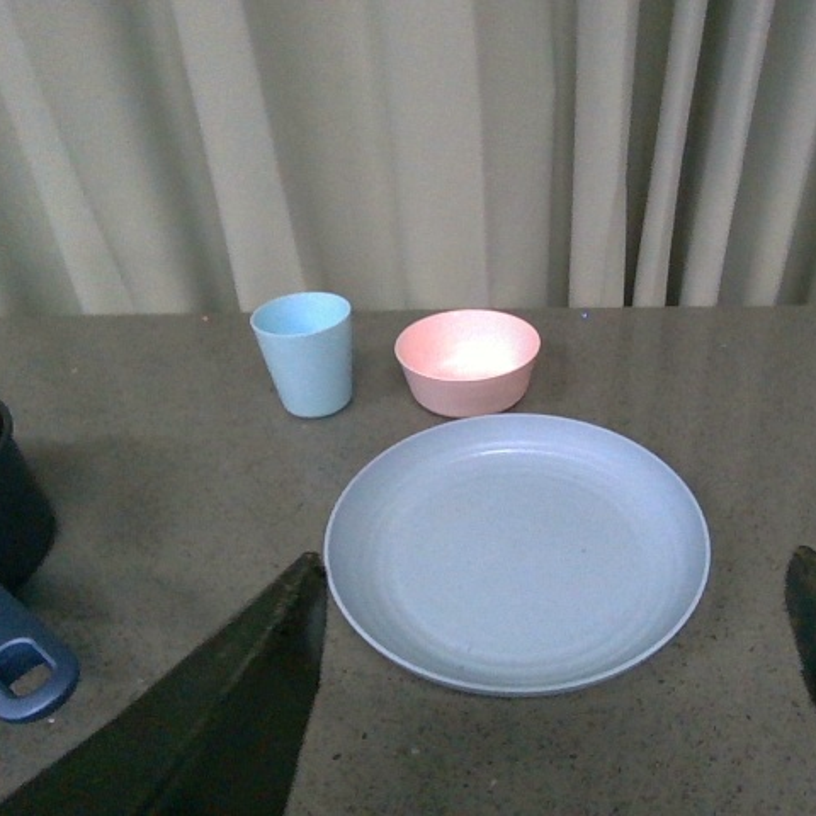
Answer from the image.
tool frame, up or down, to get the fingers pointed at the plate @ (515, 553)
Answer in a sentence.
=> To aim directly at the plate @ (515, 553), the end effector must shift, in its own frame, down.
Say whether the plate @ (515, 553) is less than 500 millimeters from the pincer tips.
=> yes
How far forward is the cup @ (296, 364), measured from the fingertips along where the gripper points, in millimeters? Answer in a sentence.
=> Along where the gripper points, the separation between its tips and the cup @ (296, 364) is 388 millimeters.
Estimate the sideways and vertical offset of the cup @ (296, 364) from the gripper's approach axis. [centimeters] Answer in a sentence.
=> The sideways and vertical offset from the gripper's axis to the cup @ (296, 364) is 16.3 centimeters left and 15.4 centimeters down.
